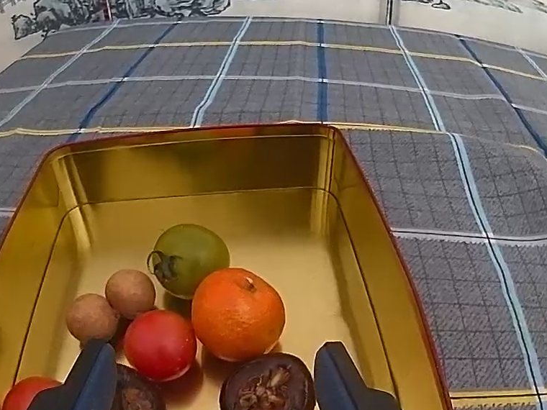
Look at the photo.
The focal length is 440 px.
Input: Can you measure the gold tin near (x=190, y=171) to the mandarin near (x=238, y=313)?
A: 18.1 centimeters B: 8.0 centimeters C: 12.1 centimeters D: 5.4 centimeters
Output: C
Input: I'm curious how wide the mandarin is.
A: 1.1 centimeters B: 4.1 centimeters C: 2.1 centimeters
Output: B
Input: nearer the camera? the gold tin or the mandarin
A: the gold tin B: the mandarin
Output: B
